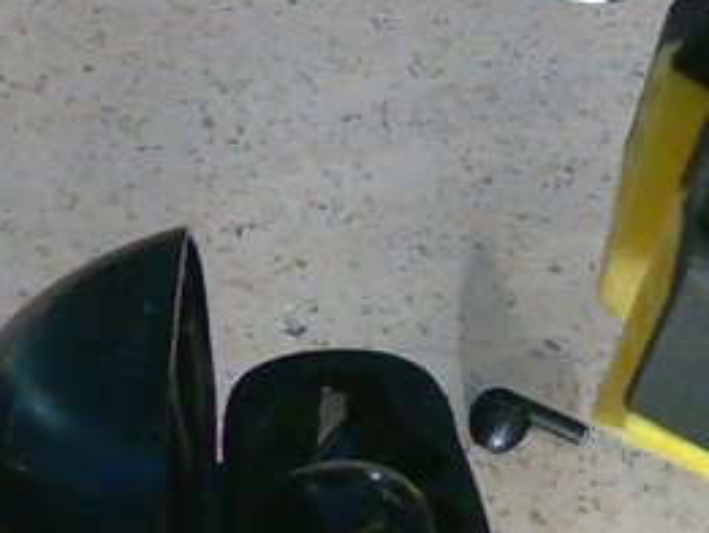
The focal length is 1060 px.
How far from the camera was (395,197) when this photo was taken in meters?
0.312

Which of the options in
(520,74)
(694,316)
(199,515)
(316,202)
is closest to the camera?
(199,515)

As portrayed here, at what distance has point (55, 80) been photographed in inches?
12.17

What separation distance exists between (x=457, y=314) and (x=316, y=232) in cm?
4.6

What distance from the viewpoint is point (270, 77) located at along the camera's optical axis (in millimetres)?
329

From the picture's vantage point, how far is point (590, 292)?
1.010ft

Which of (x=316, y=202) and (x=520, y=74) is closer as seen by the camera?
(x=316, y=202)

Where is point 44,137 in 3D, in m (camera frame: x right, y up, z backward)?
(-0.087, 0.036, -0.297)

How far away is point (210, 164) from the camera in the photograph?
0.304 m

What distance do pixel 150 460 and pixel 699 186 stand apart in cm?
11.8

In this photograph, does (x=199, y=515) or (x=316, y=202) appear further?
(x=316, y=202)

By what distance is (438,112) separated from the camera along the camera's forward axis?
335 mm

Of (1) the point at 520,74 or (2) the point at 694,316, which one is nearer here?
(2) the point at 694,316

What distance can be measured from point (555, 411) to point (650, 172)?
84mm

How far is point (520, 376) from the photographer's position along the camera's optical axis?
0.939 ft

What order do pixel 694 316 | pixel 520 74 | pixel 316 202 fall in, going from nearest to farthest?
pixel 694 316
pixel 316 202
pixel 520 74

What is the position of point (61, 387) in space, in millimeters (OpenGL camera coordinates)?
(-19, -8, -68)

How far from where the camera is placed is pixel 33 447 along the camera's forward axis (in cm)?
6.4

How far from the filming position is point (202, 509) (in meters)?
0.075

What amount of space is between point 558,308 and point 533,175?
49 mm

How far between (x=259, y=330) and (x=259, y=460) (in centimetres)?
19.5

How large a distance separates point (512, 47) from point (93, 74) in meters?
0.140

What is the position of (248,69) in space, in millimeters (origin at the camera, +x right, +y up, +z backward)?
(-33, 61, -328)
